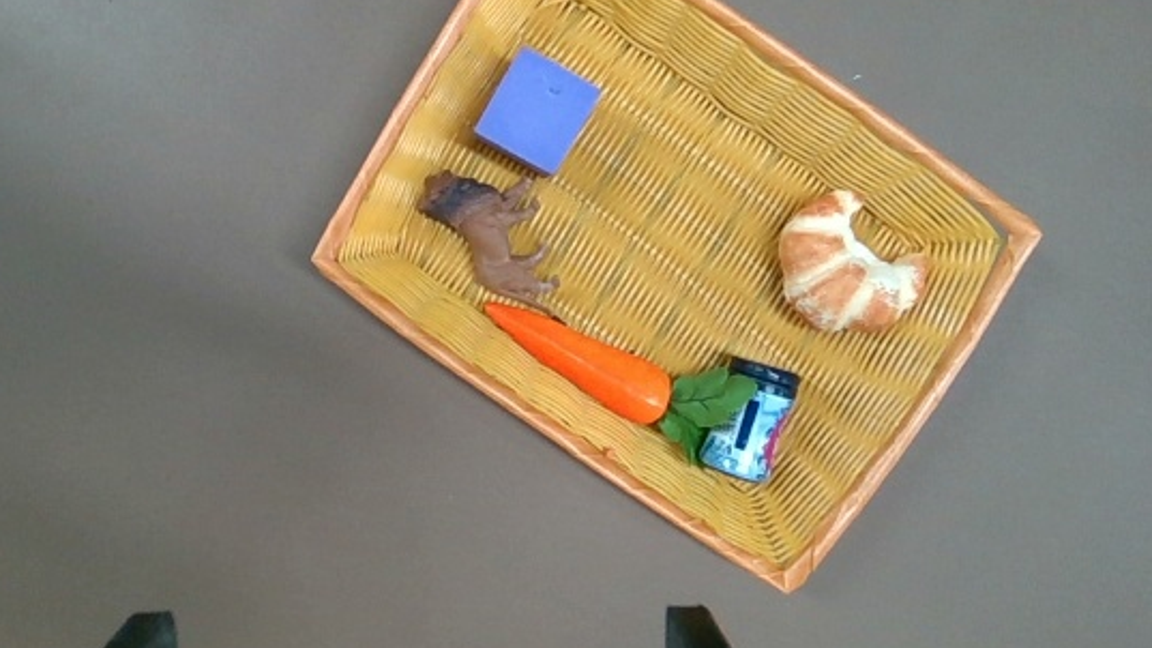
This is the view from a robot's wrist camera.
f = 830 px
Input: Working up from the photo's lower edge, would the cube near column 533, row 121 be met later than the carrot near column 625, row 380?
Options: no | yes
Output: yes
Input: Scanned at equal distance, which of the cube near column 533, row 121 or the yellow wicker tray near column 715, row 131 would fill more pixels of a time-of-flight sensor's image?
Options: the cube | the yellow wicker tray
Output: the yellow wicker tray
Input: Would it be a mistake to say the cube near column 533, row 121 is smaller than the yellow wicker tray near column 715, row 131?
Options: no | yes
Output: no
